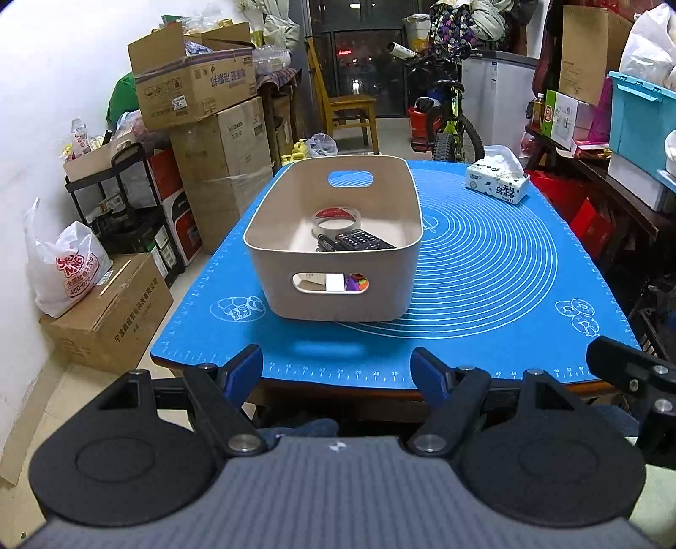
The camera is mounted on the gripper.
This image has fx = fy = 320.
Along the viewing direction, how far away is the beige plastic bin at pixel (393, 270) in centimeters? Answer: 31.5
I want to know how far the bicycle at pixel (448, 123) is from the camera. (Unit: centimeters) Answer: 112.1
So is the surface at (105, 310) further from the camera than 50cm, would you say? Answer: yes
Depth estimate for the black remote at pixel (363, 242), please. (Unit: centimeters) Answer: 45.9
